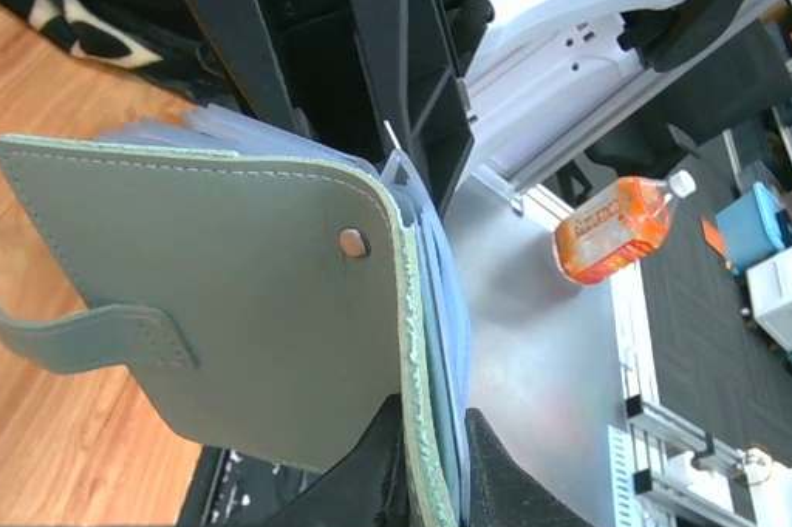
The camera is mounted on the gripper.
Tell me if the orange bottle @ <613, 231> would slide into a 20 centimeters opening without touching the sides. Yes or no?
yes

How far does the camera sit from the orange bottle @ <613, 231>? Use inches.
34.6 inches

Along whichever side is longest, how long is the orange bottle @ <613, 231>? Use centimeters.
20.7 centimeters

